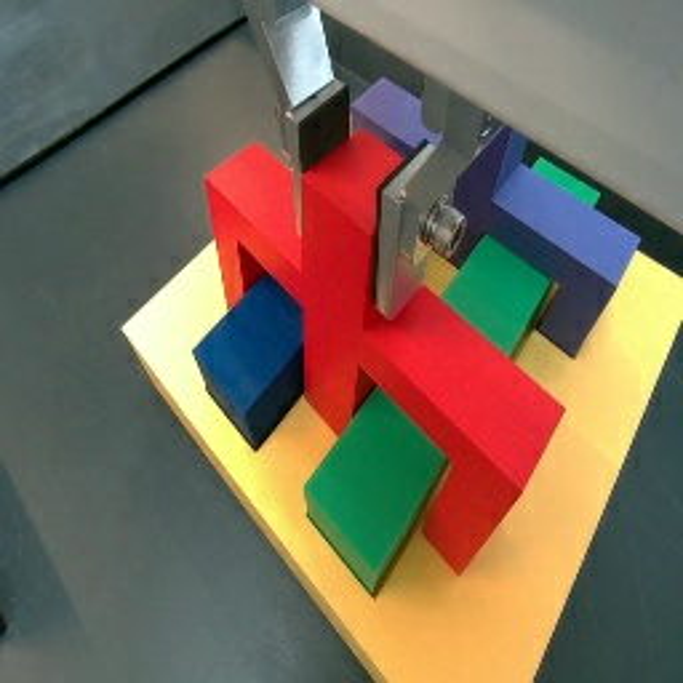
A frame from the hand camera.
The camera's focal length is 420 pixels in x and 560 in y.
1. how far away is pixel (124, 57) from the camera in this shot
0.403m.
2. Taking 0.7m as the threshold, is pixel (108, 41) beyond it from the camera?
Nope.
3. Distance, pixel (124, 57) to pixel (102, 649)?
0.389m.
